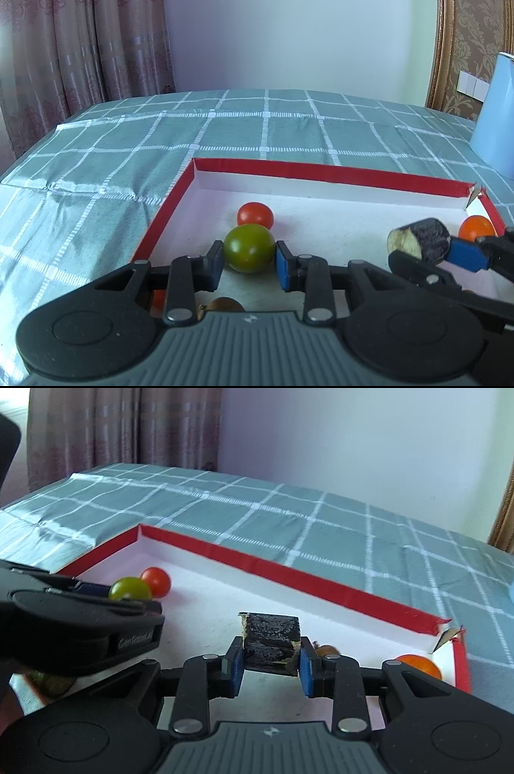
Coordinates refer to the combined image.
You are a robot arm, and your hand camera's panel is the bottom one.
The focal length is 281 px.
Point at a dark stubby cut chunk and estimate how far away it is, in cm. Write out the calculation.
Location: (272, 644)
Edges: (264, 672), (271, 614)
Size in the image = √((271 − 264)² + (672 − 614)²) = 58 px
Actual size ≈ 2.9 cm
Distance from the camera = focal length × actual size / size in the image = 281 × 2.9 / 58 = 14.0 cm
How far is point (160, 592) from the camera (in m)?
0.223
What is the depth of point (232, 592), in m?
0.250
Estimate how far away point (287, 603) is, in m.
0.241
